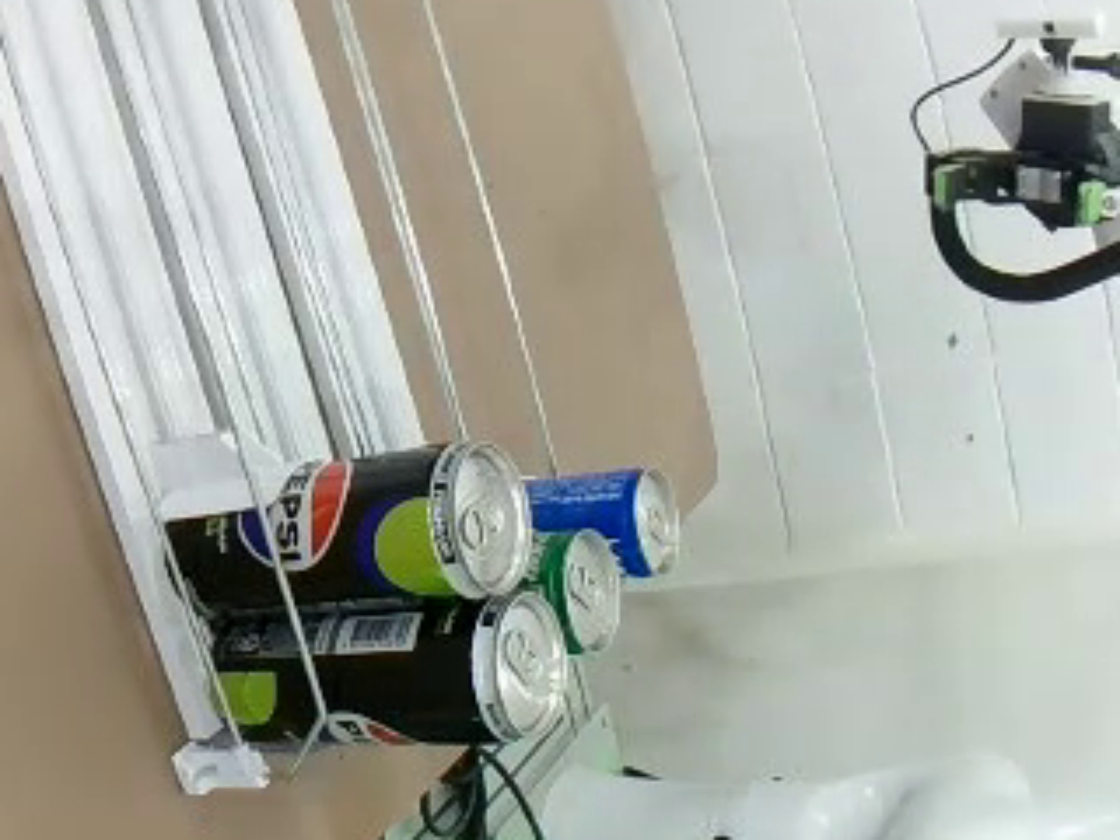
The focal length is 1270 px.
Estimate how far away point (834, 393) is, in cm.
194.8
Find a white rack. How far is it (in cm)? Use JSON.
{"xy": [169, 148], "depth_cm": 51.8}
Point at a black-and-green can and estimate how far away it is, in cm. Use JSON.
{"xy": [425, 519], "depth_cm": 41.9}
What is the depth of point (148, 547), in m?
0.488
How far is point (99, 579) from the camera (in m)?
0.480
